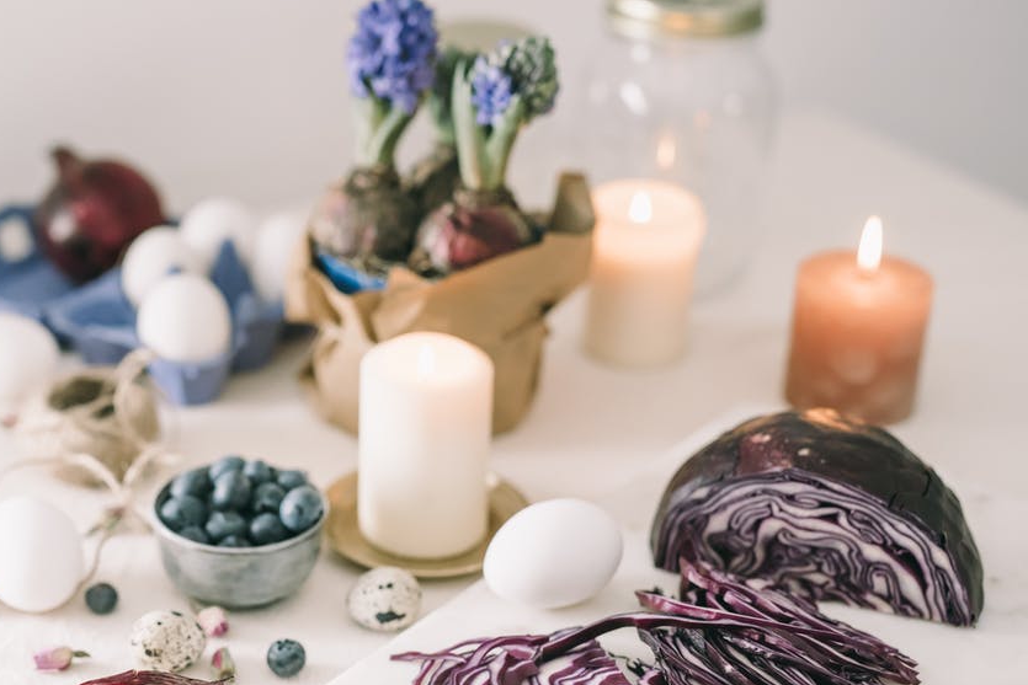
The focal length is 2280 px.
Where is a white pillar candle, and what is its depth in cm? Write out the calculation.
Pixel: (425, 445)
Endpoints: (420, 557), (429, 333)
Size in the image = sqrt((429 - 420)**2 + (557 - 333)**2) = 224 px
True size ~ 9.7 cm
Distance = focal length * true size / size in the image = 2280 * 9.7 / 224 = 98.7 cm
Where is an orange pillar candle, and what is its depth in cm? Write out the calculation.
Pixel: (858, 331)
Endpoints: (850, 416), (872, 218)
Size in the image = sqrt((872 - 850)**2 + (416 - 218)**2) = 199 px
True size ~ 9.5 cm
Distance = focal length * true size / size in the image = 2280 * 9.5 / 199 = 108.8 cm
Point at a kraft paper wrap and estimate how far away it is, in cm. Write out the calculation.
Pixel: (447, 309)
Endpoints: (299, 372), (586, 265)
Size in the image = sqrt((586 - 299)**2 + (372 - 265)**2) = 306 px
True size ~ 14.5 cm
Distance = focal length * true size / size in the image = 2280 * 14.5 / 306 = 108.0 cm
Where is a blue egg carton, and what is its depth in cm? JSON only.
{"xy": [83, 309], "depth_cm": 118.6}
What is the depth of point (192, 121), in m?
1.357
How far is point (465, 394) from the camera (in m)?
0.973
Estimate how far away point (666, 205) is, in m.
1.172
